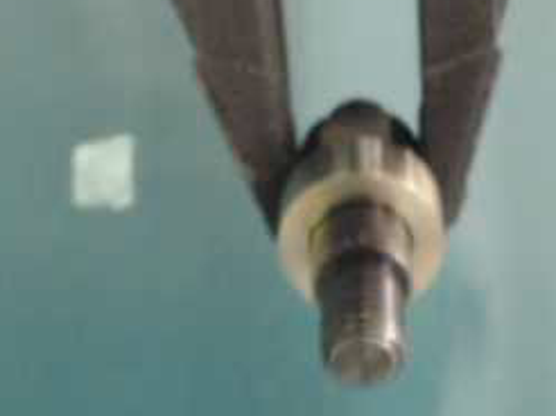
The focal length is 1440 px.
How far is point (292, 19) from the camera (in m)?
0.314
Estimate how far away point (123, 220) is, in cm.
29.2
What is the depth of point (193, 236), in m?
0.292
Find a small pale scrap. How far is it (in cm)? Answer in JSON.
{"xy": [105, 163], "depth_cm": 29.6}
